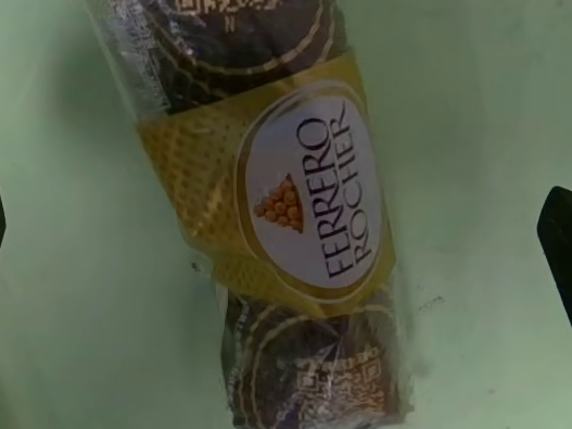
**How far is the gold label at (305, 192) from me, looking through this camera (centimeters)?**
12.1

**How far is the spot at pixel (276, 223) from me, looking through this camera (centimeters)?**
12.3

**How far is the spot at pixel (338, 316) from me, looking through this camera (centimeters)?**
13.0

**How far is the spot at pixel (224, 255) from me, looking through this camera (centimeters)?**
13.2

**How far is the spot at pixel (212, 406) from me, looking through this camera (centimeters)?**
17.6

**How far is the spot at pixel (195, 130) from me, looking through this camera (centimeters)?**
12.0

